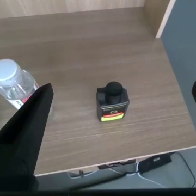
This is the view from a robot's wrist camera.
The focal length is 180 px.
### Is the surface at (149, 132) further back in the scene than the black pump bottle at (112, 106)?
Yes.

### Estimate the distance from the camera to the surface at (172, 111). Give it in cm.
About 44.1 centimetres.

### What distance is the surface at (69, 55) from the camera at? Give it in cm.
About 48.4 centimetres.

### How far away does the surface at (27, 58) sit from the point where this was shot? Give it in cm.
About 47.7 centimetres.

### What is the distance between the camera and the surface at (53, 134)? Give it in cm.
About 40.4 centimetres.

